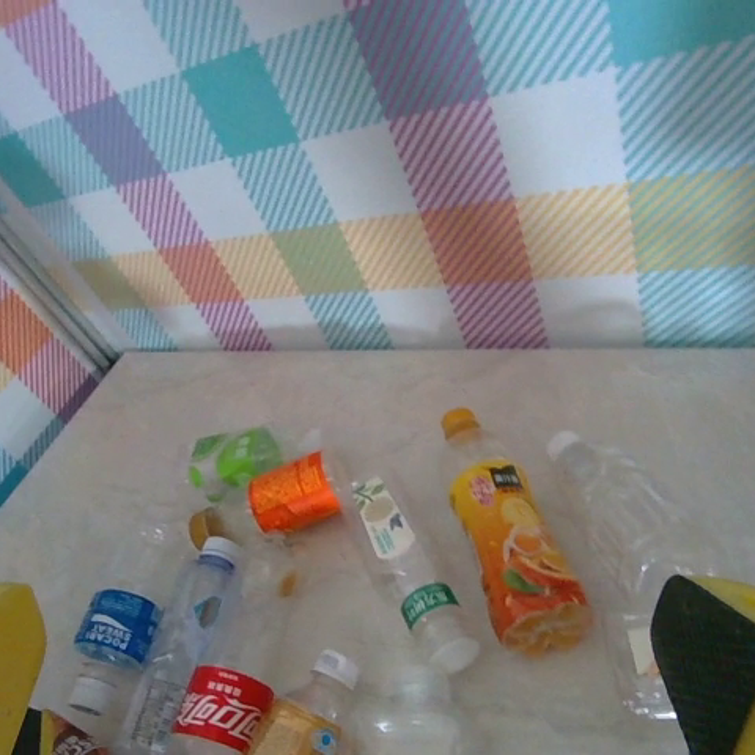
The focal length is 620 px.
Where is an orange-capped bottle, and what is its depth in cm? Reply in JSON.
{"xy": [540, 614], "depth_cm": 38.1}
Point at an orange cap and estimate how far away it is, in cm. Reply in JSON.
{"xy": [460, 420], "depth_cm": 53.0}
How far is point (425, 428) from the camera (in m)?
0.601
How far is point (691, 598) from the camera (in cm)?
8.4
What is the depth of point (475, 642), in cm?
41.0
